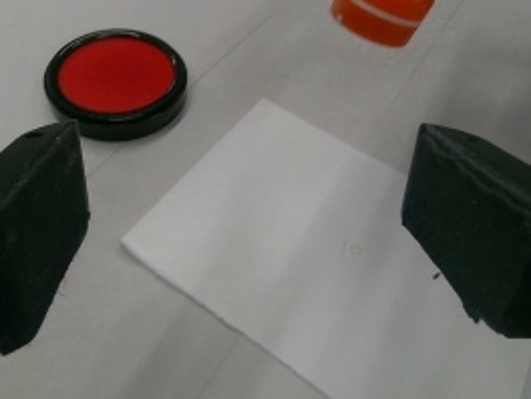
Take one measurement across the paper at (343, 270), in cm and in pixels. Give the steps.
True size ≈ 14.9 cm
Edge pixels: (197, 166), (518, 395)
Apparent size = sqrt((518 - 197)^2 + (395 - 166)^2) = 394 px
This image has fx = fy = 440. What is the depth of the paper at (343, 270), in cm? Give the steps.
Depth = focal length * true size / apparent size = 440 * 14.9 / 394 = 16.6 cm
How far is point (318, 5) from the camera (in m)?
0.28
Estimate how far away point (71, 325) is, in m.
0.15
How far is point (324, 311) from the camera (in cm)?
16.4
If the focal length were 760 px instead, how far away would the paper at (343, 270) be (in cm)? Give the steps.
Depth = focal length * true size / apparent size = 760 * 14.9 / 394 = 28.7 cm
